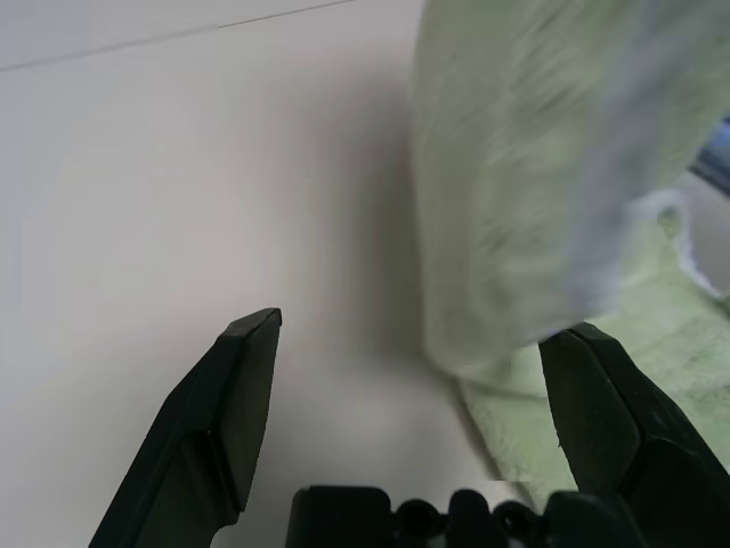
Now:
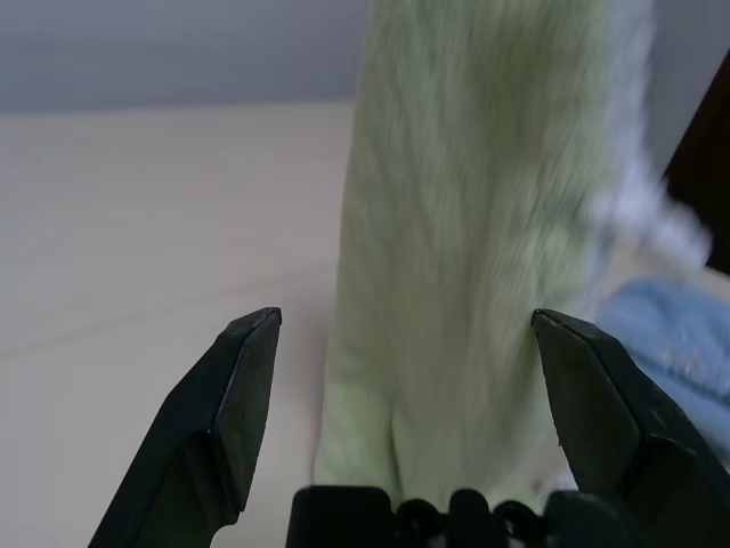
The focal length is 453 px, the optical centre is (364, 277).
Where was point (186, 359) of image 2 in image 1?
[190, 55]
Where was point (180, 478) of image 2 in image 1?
on the gripper
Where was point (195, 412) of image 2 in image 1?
on the gripper
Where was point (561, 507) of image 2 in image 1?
on the gripper
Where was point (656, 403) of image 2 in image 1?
on the gripper
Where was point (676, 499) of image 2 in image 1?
on the gripper
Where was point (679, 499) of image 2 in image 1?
on the gripper
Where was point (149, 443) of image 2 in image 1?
on the gripper
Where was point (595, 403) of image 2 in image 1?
on the gripper
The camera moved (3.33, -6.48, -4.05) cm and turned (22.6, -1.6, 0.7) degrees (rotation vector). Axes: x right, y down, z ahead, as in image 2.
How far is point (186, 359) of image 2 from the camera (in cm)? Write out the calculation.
In image 1: (190, 55)
Lens distortion: small
With the camera's turn undone = (190, 55) rotated by (-22.6, 1.6, -0.7) degrees = (219, 252)
Parallax in y = 252 - 359 = -107 px
Pixels from centre = 252 - 277 = -25 px
Depth = (focal length × move down - pixels from centre × move ahead) / parallax = (453 × (-6.48) - (-25) × (-4.05)) / (-107) = (-2935.44 - 101.25) / (-107) = -3036.69 / (-107) = 28.4 cm
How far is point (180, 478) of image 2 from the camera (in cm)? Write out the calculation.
In image 1: it moves with the camera, so can't triangulate
Depth ≈ 7.0 cm
